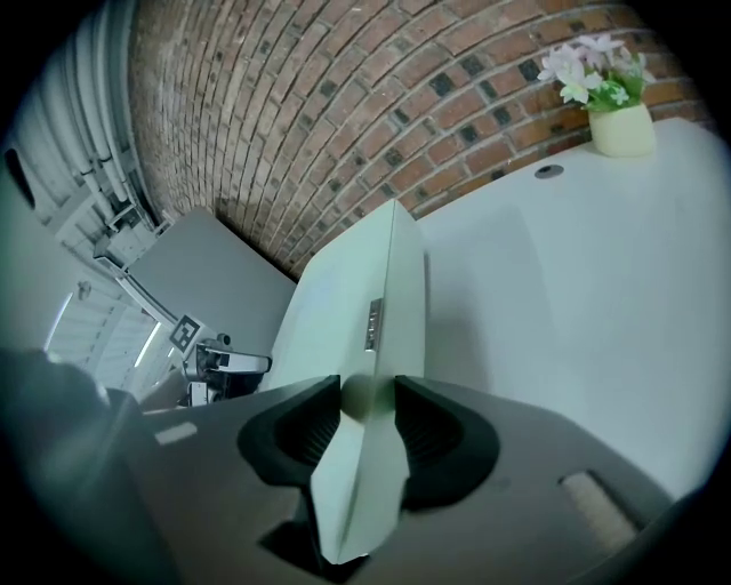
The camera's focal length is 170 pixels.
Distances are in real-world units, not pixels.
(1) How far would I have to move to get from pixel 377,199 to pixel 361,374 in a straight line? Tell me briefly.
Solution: The straight-line distance between pixel 377,199 and pixel 361,374 is 48.7 cm.
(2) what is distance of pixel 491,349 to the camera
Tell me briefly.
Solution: The z-distance from the camera to pixel 491,349 is 14.7 cm.
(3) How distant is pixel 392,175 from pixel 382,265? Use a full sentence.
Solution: Measured in 3D, the distance from pixel 382,265 to pixel 392,175 is 39.1 cm.
